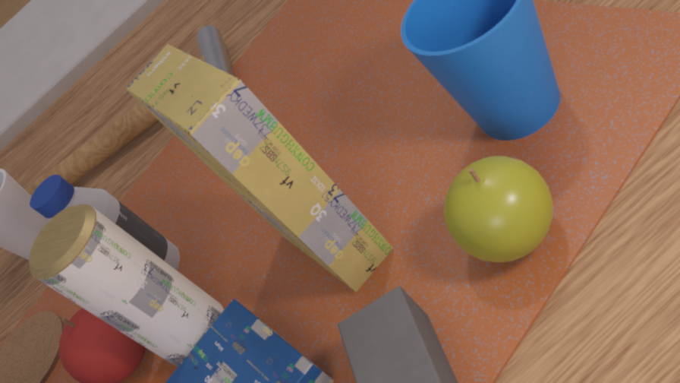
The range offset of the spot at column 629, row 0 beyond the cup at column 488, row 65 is 3.1in.
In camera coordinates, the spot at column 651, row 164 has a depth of 16.2in.
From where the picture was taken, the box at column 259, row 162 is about 15.5in away.
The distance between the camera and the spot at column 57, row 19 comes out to 67.4in.
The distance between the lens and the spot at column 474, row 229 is 15.4in.
